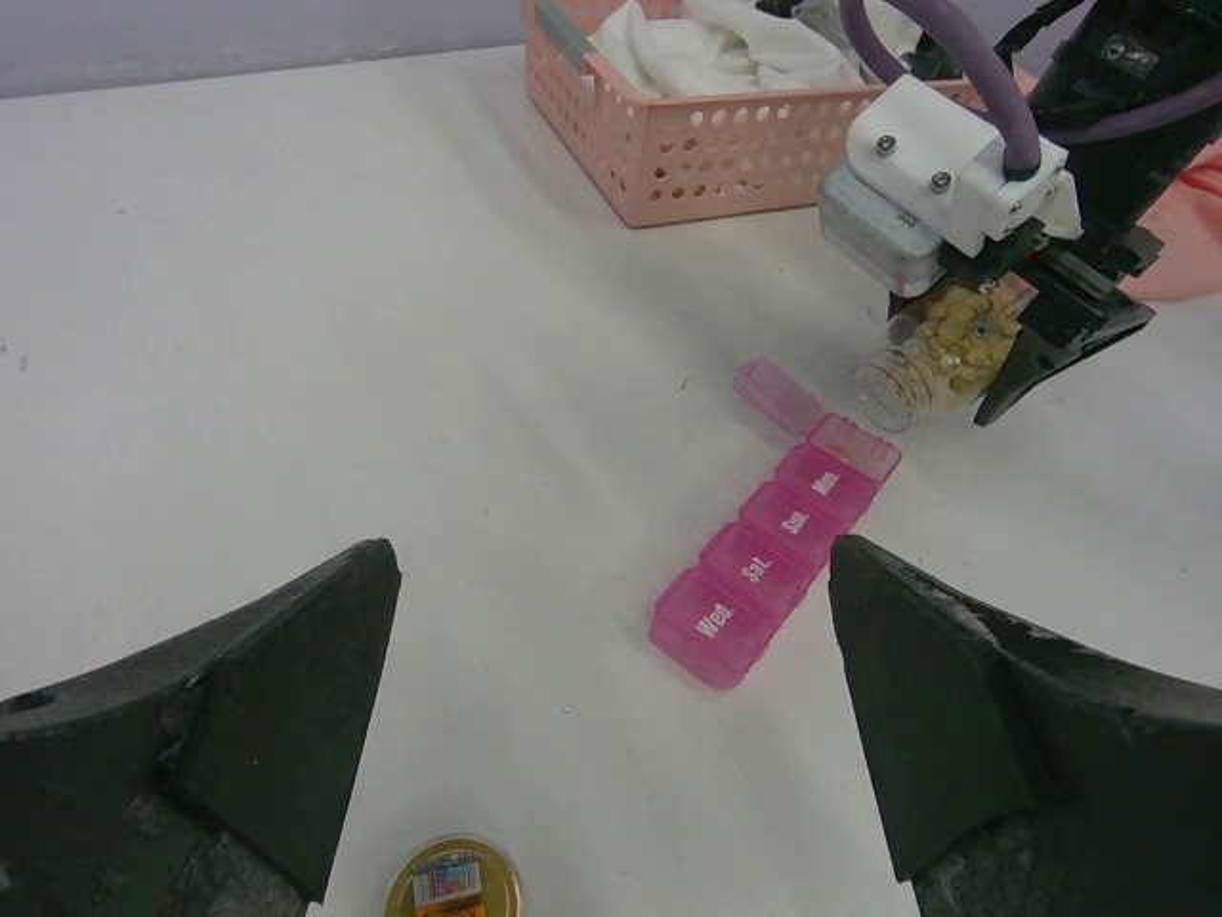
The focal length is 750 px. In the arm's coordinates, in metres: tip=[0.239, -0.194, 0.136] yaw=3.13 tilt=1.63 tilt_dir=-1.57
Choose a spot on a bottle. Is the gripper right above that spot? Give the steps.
Bottle: pixel (948, 344)
Spot straight below the gripper: (566, 779)
Gap right in the picture ≈ 0.147 m
Gap up in the picture ≈ 0.157 m
Picture right, in the arm's axes = (cos(yaw), sin(yaw)) = (cos(3.13), sin(3.13)) = (-1.000, 0.012)
Picture up, in the arm's axes = (-sin(yaw), cos(yaw)) = (-0.012, -1.000)
Move = gap right * picture right + gap up * picture up = 0.147 * (-1.000, 0.012) + 0.157 * (-0.012, -1.000) = (-0.149, -0.155) m
New position = tip + move = (0.239, -0.194) + (-0.149, -0.155) = (0.090, -0.349) m
Length of the move = sqrt((-0.149)^2 + (-0.155)^2) = 0.215 m
Lined up (within 0.02 m)? 0.215 >= 0.02, so no
